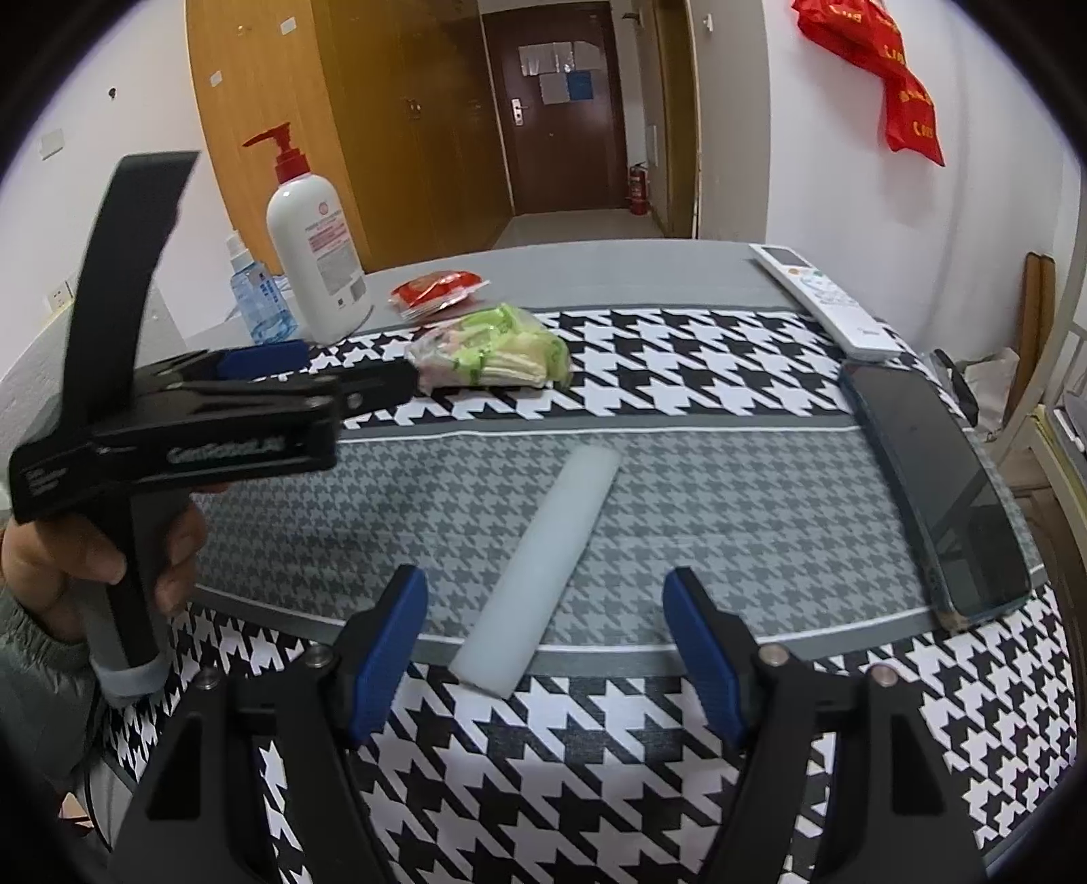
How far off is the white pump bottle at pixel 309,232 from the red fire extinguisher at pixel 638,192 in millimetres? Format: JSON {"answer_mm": 3456}
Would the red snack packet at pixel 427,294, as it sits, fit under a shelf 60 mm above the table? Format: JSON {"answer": true}
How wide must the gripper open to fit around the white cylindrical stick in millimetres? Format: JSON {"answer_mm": 22}
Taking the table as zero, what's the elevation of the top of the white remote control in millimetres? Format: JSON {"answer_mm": 19}
